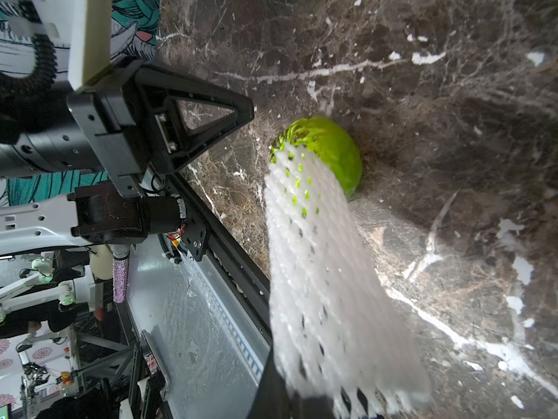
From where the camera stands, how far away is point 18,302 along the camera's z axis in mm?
966

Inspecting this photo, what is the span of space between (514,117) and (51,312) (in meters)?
1.695

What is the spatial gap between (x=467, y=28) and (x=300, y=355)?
202mm

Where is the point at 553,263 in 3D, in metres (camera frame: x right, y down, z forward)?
(0.153, 0.028, 0.124)

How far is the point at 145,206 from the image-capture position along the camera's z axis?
40.2 centimetres

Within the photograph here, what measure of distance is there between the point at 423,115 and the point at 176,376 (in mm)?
631

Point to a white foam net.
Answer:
(325, 275)

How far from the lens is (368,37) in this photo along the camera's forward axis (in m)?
0.192

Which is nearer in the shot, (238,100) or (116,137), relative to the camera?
(116,137)

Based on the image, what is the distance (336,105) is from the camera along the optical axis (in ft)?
0.711

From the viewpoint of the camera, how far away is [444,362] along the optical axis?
0.534 ft

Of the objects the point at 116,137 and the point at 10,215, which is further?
the point at 10,215

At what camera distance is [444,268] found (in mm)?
161

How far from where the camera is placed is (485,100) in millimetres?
142

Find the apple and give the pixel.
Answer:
(333, 145)

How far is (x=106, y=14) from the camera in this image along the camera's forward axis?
146mm

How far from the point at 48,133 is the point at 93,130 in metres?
0.046

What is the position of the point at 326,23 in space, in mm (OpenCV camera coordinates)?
(44, -160, 220)
